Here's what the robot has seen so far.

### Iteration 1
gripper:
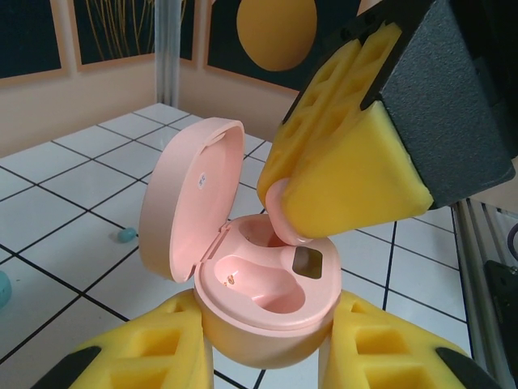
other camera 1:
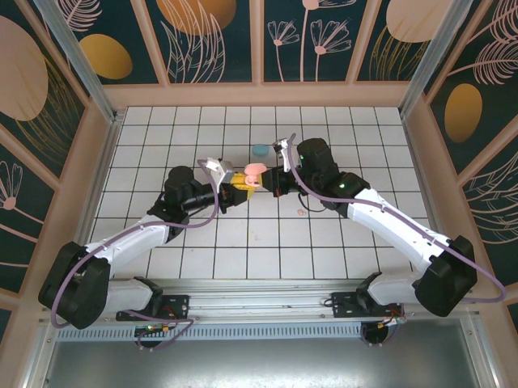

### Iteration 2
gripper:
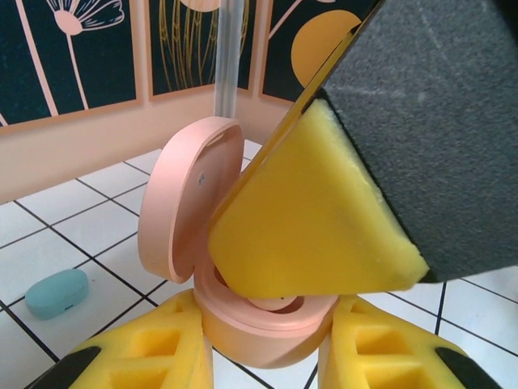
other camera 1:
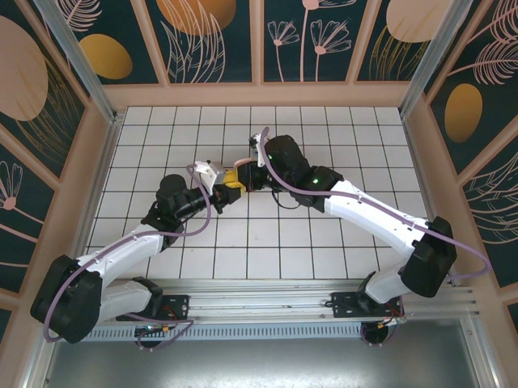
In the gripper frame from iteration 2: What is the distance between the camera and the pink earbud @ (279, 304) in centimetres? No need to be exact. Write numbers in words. Seven centimetres.
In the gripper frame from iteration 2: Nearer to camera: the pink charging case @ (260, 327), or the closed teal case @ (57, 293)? The pink charging case.
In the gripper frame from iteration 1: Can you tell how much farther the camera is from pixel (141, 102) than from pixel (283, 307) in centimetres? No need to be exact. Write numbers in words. Sixty-nine centimetres.
